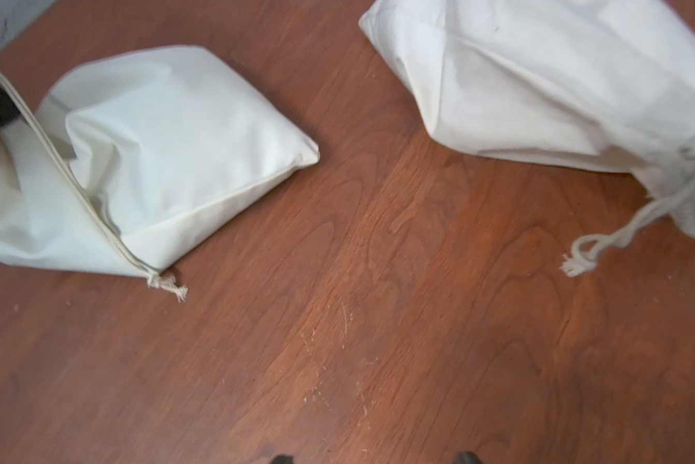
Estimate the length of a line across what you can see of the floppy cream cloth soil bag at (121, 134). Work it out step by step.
True size ≈ 15.6 cm
Opposite edges: (93, 272), (138, 52)
Size in pixels = √((138 - 93)² + (272 - 52)²) = 225 px
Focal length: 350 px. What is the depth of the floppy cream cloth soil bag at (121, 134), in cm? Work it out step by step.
Depth = focal length × true size / size in pixels = 350 × 15.6 / 225 = 24.3 cm
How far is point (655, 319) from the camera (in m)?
0.198
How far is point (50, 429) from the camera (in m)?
0.233
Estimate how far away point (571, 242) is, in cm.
22.2
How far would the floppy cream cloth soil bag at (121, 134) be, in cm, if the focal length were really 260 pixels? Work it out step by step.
Depth = focal length × true size / size in pixels = 260 × 15.6 / 225 = 18.0 cm
